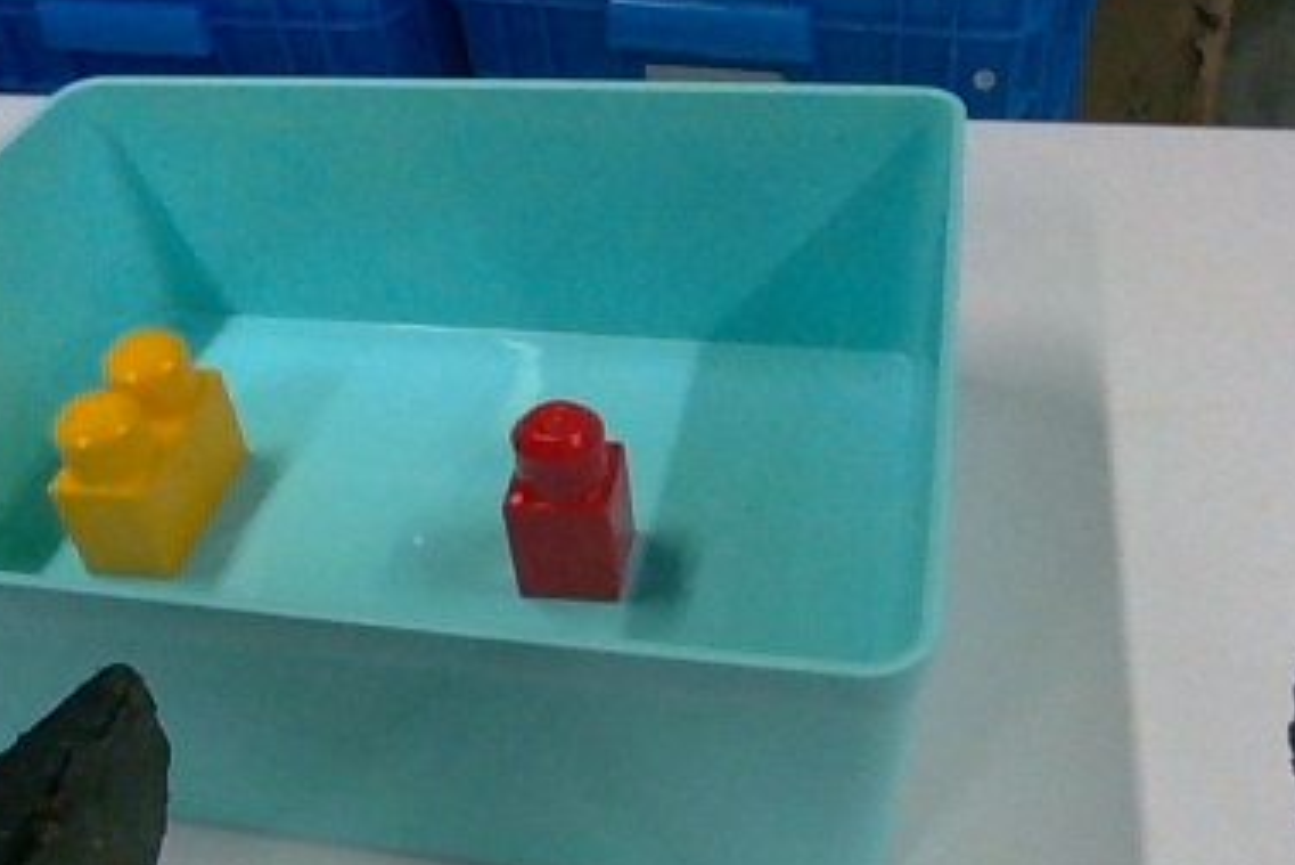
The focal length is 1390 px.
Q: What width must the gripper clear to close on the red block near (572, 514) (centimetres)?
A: 3.5cm
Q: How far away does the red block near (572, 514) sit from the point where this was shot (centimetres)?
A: 38.7cm
